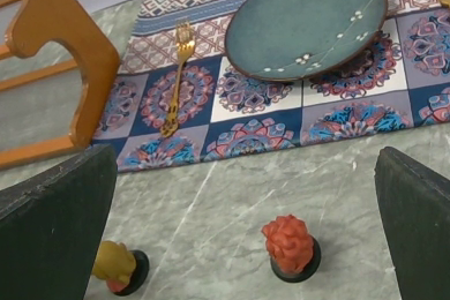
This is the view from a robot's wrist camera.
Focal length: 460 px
Q1. What would you say the width of the red toy is?
A1. 4.1 centimeters.

Q2. Which of the two, the red toy or the mustard-haired figurine at (122, 267), is further from the camera?
A2. The mustard-haired figurine.

Q3. Kindly provide the distance between the red toy at (293, 249) and the mustard-haired figurine at (122, 267).
A3. 17.6 centimeters.

